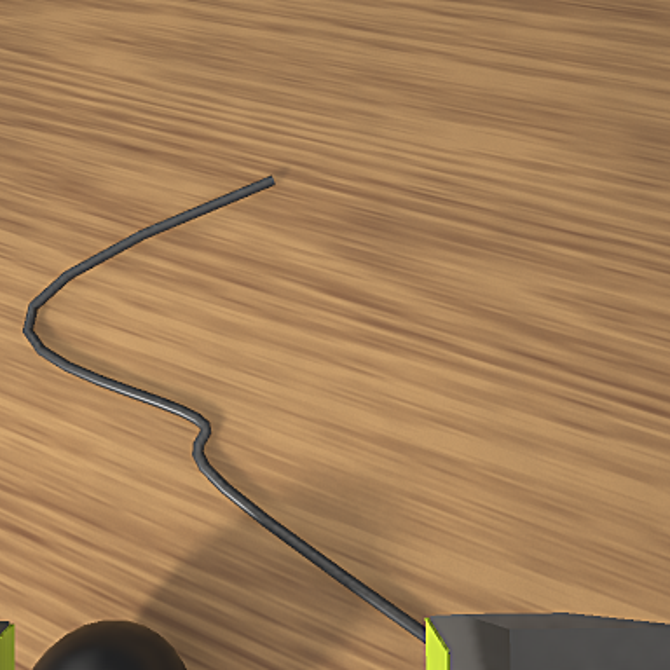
Question: For a student exercise: find the displacement, in the gripper frame, from the fingertips to pixel (x=168, y=13). Use inches.
Answer: I'd say 1.7 inches left, 9.9 inches up and 8.7 inches forward.

Question: For a student exercise: find the displacement, in the gripper frame, from the fingertips to pixel (x=478, y=276). Use inches.
Answer: I'd say 3.9 inches right, 3.8 inches up and 5.5 inches forward.

Question: Determine if the end effector, advanced 2 inches along its pointing direction, would still be short of pixel (x=552, y=578).
Answer: Yep

Question: Which side of the fingers is pixel (x=552, y=578) on, and how far over (inches)?
Answer: 4.3 inches right or so.

